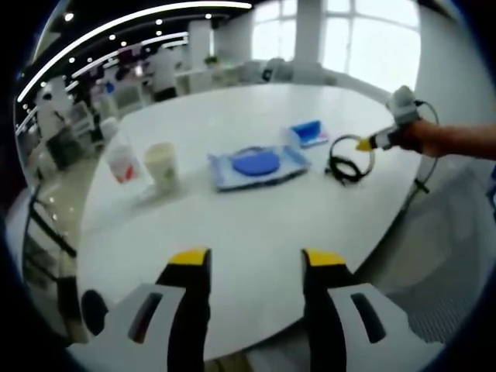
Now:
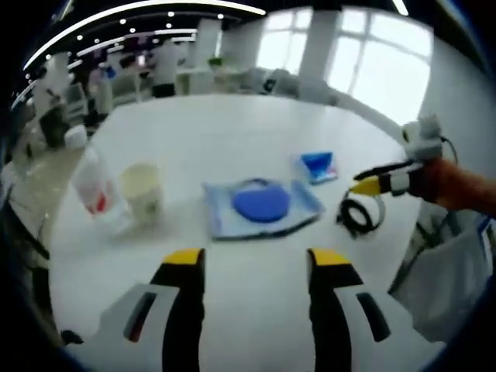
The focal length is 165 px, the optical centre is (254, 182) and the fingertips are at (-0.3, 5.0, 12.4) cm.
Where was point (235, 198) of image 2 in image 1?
[234, 162]
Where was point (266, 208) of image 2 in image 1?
[259, 166]
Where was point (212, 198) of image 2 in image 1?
[216, 163]
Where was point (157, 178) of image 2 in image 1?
[173, 150]
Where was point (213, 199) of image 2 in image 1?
[216, 164]
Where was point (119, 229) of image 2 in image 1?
[143, 198]
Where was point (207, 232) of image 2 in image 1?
[213, 188]
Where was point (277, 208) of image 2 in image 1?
[269, 166]
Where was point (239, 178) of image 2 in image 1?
[238, 148]
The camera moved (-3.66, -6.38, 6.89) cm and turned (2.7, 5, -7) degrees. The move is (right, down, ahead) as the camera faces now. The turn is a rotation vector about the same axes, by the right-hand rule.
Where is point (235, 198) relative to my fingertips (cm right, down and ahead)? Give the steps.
Same point in image 1: (234, 162)
Lens distortion: small
Corrected for the turn = (234, 162) rotated by (-2.7, -5, 7) degrees = (222, 166)
Parallax in y = 166 - 198 = -32 px
Pixels from centre = 166 - 182 = -16 px
Depth = (focal length × move down - pixels from centre × move ahead) / parallax = (165 × (-6.38) - (-16) × 6.89) / (-32) = (-1052.7 - (-110.24)) / (-32) = -942.46 / (-32) = 29.5 cm
Right of the camera = (x - centre x) × depth / focal length = (235 - 254) × 29.5 / 165 = -3.4 cm
Down from the camera = (y - centre y) × depth / focal length = (198 - 182) × 29.5 / 165 = 2.9 cm
Offset = (right, down, depth) - fingertips = (-3.4, 2.9, 29.5) - (-0.3, 5.0, 12.4) = (-3.1, -2.1, 17.1) cm
Would closing now pinch that exact spot? no
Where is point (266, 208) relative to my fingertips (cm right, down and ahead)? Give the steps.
Same point in image 1: (259, 166)
Lens distortion: small
Corrected for the turn = (259, 166) rotated by (-2.7, -5, 7) degrees = (246, 174)
Parallax in y = 174 - 208 = -34 px
Pixels from centre = 174 - 182 = -8 px
Depth = (focal length × move down - pixels from centre × move ahead) / parallax = (165 × (-6.38) - (-8) × 6.89) / (-34) = (-1052.7 - (-55.12)) / (-34) = -997.58 / (-34) = 29.3 cm
Right of the camera = (x - centre x) × depth / focal length = (266 - 254) × 29.3 / 165 = 2.1 cm
Down from the camera = (y - centre y) × depth / focal length = (208 - 182) × 29.3 / 165 = 4.6 cm
Offset = (right, down, depth) - fingertips = (2.1, 4.6, 29.3) - (-0.3, 5.0, 12.4) = (2.4, -0.4, 16.9) cm
Would closing now pinch that exact spot? no
